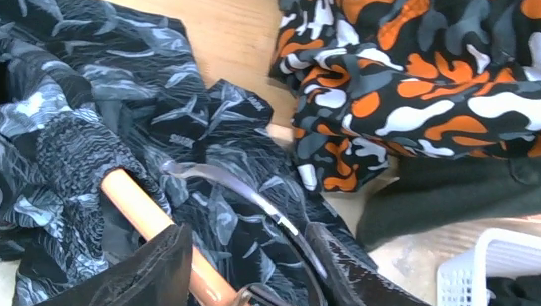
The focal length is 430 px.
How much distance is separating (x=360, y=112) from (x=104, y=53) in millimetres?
270

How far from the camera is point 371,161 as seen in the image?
0.512m

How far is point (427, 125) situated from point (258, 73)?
0.976 ft

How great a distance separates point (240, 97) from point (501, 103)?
25.6 cm

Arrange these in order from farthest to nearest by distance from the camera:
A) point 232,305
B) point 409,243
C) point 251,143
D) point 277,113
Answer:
point 409,243, point 277,113, point 251,143, point 232,305

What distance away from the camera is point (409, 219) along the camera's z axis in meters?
0.449

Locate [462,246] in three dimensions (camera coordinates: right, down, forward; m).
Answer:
(0.282, 0.138, 0.628)

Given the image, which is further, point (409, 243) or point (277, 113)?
point (409, 243)

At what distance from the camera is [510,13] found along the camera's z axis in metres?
0.275

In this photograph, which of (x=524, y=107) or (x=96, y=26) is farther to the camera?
(x=96, y=26)

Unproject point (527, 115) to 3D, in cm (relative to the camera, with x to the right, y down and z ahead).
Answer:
(14.7, -2.1, 24.5)

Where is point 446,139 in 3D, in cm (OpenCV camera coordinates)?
(12.1, -0.9, 29.5)

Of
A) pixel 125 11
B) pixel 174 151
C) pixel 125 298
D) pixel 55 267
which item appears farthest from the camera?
pixel 125 11

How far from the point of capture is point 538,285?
23.09 inches

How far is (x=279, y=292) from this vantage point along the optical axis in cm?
45.7

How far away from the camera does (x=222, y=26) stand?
543 mm

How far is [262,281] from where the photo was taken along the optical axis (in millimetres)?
454

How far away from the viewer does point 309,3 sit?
505mm

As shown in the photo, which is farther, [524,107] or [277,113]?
[277,113]

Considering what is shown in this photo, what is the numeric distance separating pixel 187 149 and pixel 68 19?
0.194 metres

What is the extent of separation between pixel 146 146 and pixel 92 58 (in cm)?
10.5

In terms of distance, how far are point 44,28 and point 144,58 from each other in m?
0.102

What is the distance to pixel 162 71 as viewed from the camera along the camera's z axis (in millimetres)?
448
